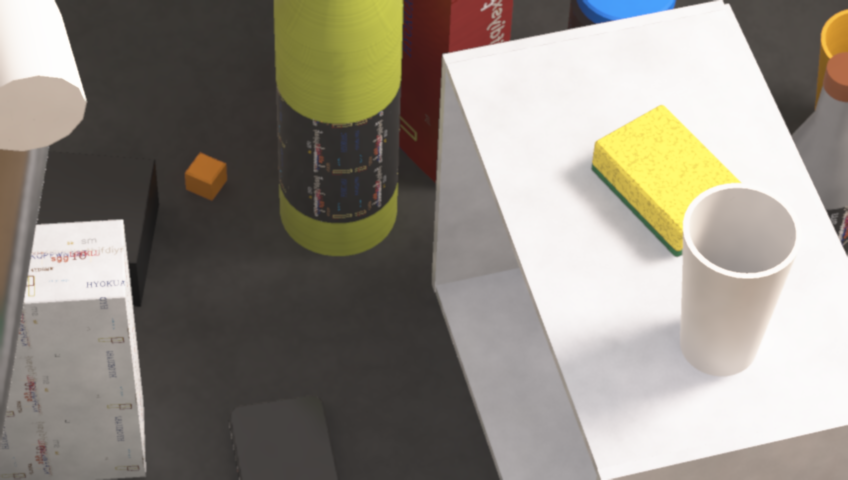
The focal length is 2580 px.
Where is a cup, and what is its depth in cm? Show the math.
Pixel: (725, 298)
Opposite edges: (682, 259), (778, 298)
Size in pixels = sqrt((778 - 682)**2 + (298 - 259)**2) = 104 px
True size ~ 6.1 cm
Distance from the camera = focal length * true size / size in pixels = 2580 * 6.1 / 104 = 151.3 cm
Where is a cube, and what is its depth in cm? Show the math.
Pixel: (206, 176)
Opposite edges: (198, 194), (213, 158)
Size in pixels = sqrt((213 - 198)**2 + (194 - 158)**2) = 39 px
True size ~ 2.9 cm
Distance from the camera = focal length * true size / size in pixels = 2580 * 2.9 / 39 = 191.8 cm
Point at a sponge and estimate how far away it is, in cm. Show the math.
Pixel: (658, 171)
Opposite edges: (628, 208), (697, 139)
Size in pixels = sqrt((697 - 628)**2 + (208 - 139)**2) = 98 px
True size ~ 6.2 cm
Distance from the camera = focal length * true size / size in pixels = 2580 * 6.2 / 98 = 163.2 cm
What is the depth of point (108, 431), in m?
1.745
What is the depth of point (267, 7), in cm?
206.1
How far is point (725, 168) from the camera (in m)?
1.609
